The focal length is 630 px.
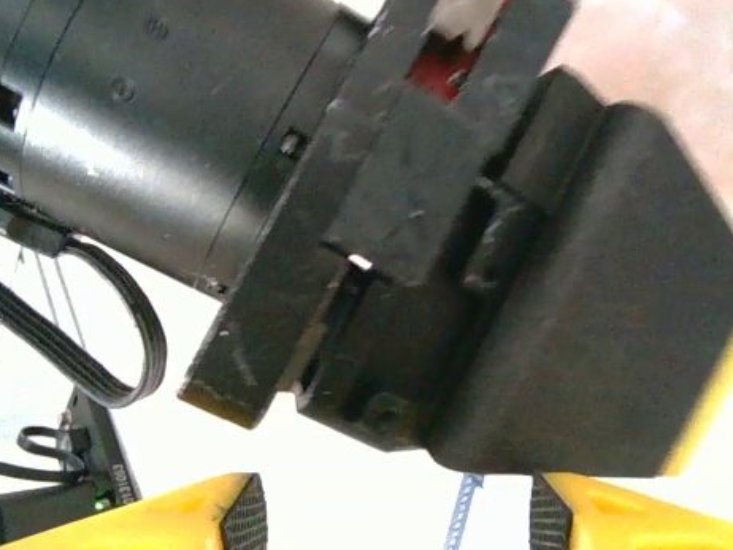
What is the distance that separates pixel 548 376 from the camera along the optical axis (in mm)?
88

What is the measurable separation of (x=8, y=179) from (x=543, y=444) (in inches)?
3.50

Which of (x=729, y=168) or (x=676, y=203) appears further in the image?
(x=729, y=168)

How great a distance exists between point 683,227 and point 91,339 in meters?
0.43

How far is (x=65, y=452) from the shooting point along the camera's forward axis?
0.41 meters

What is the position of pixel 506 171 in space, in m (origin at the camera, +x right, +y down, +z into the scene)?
(0.020, -0.015, 0.087)

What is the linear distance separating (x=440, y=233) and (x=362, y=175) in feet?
0.04

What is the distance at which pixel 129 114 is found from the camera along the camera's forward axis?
0.277 ft

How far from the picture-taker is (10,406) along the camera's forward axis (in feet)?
1.92

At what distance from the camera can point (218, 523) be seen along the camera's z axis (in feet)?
0.24

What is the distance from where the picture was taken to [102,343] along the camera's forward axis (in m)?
0.42

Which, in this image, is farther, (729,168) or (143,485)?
(143,485)

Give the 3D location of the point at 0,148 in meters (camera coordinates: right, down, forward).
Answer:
(-0.051, -0.018, 0.089)

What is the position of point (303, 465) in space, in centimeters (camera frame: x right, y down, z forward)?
(-2.5, 7.7, 25.5)

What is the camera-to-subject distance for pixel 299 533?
0.836 ft

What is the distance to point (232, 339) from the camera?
0.07m

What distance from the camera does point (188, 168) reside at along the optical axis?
0.282ft

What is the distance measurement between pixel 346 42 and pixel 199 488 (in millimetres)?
64

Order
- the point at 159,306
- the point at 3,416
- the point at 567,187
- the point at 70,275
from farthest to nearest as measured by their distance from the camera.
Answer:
the point at 3,416 → the point at 70,275 → the point at 159,306 → the point at 567,187

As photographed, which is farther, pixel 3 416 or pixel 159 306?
pixel 3 416

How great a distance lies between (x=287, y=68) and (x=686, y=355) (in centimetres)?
7.3

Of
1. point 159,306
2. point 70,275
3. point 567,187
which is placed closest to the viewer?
point 567,187

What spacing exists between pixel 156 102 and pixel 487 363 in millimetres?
58
